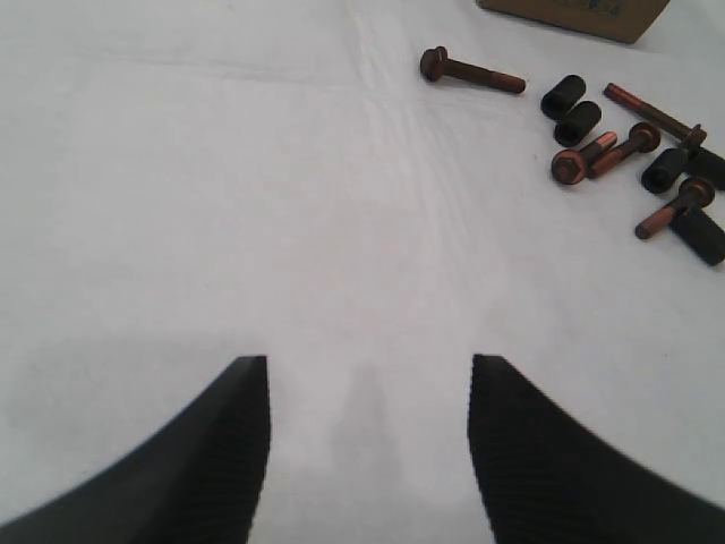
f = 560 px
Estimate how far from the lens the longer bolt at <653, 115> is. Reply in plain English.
In camera coordinates, the longer bolt at <653, 115> has a depth of 393 mm.
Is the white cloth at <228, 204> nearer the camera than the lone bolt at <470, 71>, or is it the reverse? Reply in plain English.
Of the two, the white cloth at <228, 204> and the lone bolt at <470, 71>, the one nearest the camera is the white cloth.
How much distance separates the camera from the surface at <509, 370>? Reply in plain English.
The estimated depth of the surface at <509, 370> from the camera is 107 mm.
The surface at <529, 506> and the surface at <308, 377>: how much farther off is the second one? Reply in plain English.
With the surface at <529, 506> set to zero depth, the surface at <308, 377> sits at 121 mm.
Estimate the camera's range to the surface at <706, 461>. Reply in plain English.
The surface at <706, 461> lies at roughly 244 mm from the camera.
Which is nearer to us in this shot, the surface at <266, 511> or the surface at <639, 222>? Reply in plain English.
When the surface at <266, 511> and the surface at <639, 222> are compared by distance to the camera, the closer is the surface at <266, 511>.
